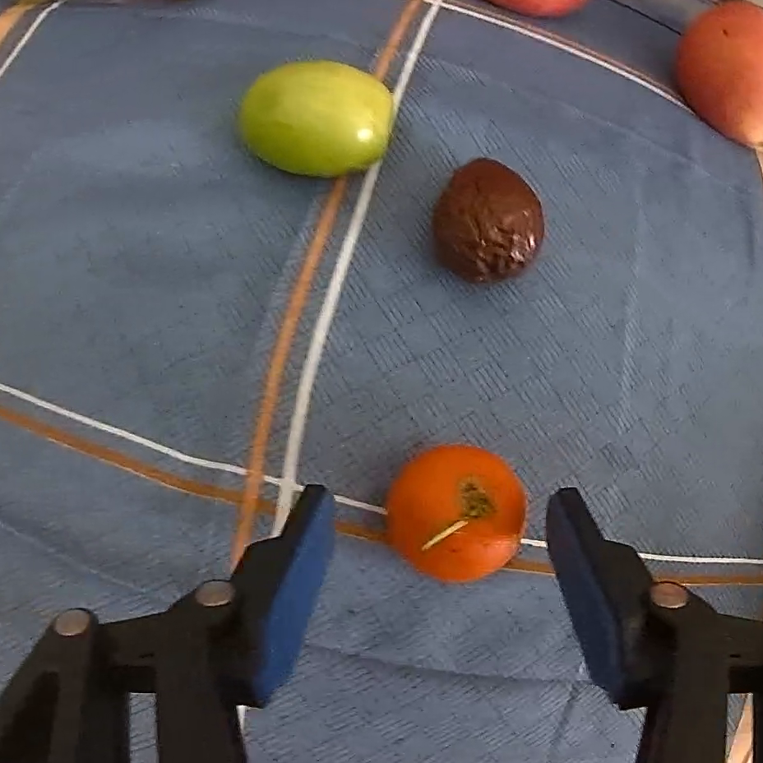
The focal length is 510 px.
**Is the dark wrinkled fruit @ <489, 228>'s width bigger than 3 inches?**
No

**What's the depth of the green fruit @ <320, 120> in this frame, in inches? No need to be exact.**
5 inches, roughly.

